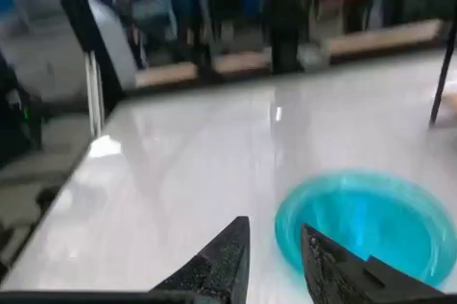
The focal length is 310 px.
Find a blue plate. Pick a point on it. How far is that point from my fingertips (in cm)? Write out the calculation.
Where the fingertips would meet: pixel (270, 227), depth ≈ 10.9 cm
Blue plate: pixel (380, 216), depth ≈ 30.4 cm
Ahead = object depth - fingertip depth = 30.4 - 10.9 = 19.5 cm
Right of the fingertips ≈ 12.7 cm
Down from the fingertips ≈ 2.3 cm
Straight-line distance = √(ahead² + right² + down²) = √(19.5² + 12.7² + 2.3²) = 23.4 cm
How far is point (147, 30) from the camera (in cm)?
54.3
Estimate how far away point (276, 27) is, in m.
0.57
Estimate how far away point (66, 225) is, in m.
0.36
